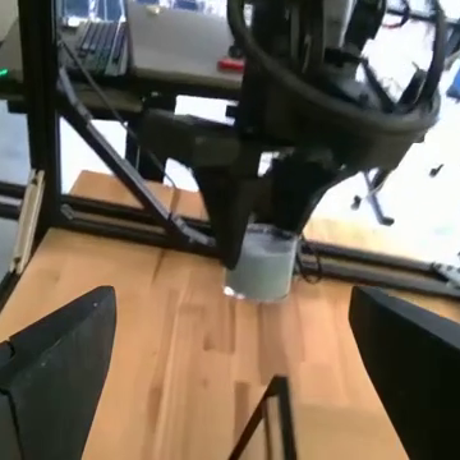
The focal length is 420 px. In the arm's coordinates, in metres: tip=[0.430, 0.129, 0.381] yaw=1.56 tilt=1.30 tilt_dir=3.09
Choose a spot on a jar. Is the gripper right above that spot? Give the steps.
Jar: pixel (266, 266)
Going straight down, the gripper lands: below the picture
Offset right in the picture ≈ 0.047 m
Offset up in the picture ≈ 0.134 m
Picture right, in the arm's axes = (cos(yaw), sin(yaw)) = (cos(1.56), sin(1.56)) = (0.011, 1.000)
Picture up, in the arm's axes = (-sin(yaw), cos(yaw)) = (-1.000, 0.011)
Move = offset right × picture right + offset up × picture up = 0.047 × (0.011, 1.000) + 0.134 × (-1.000, 0.011) = (-0.133, 0.048) m
Target = tip + move = (0.430, 0.129) + (-0.133, 0.048) = (0.297, 0.177) m
Length of the move = √((-0.133)² + 0.048²) = 0.141 m
Lined up (within 0.02 m)? 0.141 ≥ 0.02, so no
